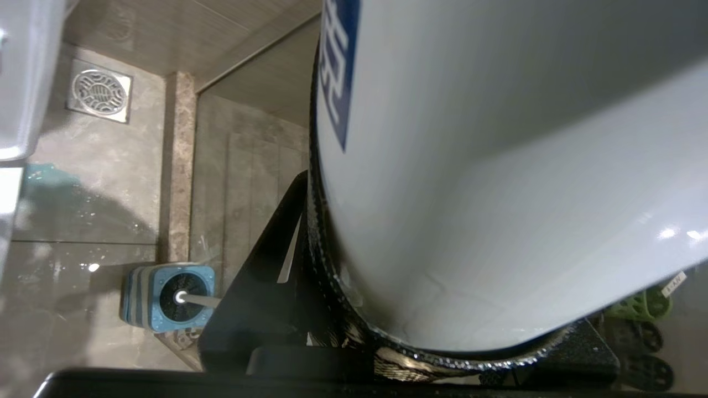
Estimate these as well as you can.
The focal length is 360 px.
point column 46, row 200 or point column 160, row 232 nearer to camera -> point column 46, row 200
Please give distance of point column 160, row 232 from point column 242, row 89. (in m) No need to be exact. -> 0.37
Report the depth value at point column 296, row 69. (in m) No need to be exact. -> 0.74
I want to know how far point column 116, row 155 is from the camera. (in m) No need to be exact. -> 0.73
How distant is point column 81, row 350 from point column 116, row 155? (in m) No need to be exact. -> 0.37
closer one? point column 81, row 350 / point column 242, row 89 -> point column 81, row 350
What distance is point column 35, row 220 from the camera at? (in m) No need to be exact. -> 0.61
